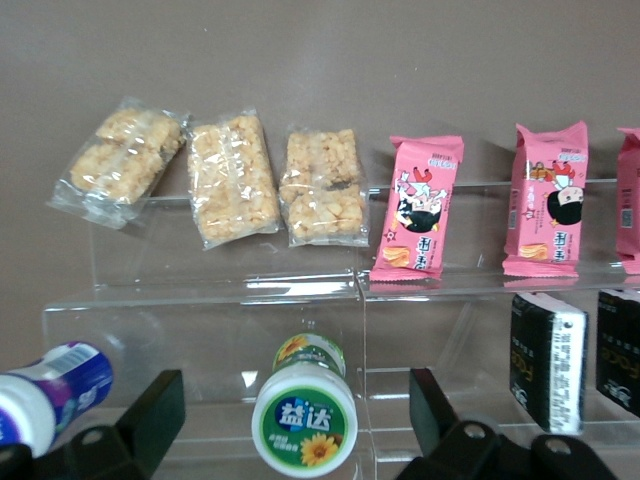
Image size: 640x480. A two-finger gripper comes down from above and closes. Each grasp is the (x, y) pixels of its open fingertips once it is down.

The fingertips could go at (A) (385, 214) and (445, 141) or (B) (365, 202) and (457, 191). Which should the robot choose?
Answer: B

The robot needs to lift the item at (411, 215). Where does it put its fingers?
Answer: [[368, 207], [449, 221]]

